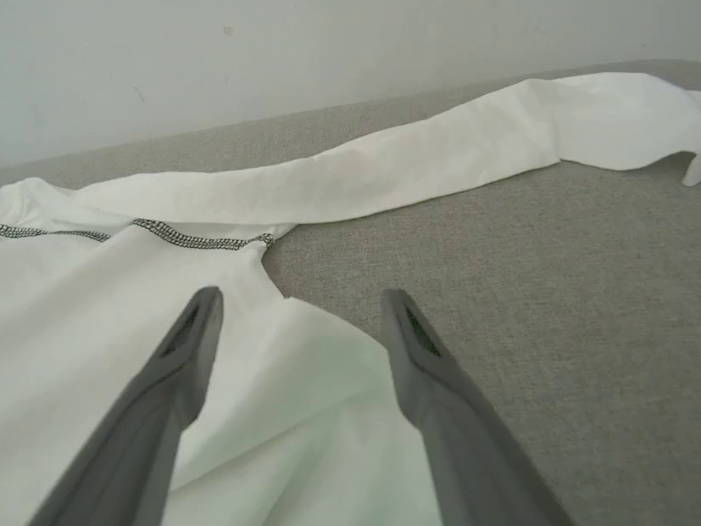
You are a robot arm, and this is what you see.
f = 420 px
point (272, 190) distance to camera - 24.2 cm
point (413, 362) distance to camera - 8.8 cm
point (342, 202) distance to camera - 24.4 cm
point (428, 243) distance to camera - 22.1 cm
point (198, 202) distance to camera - 24.1 cm
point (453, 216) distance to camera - 23.5 cm
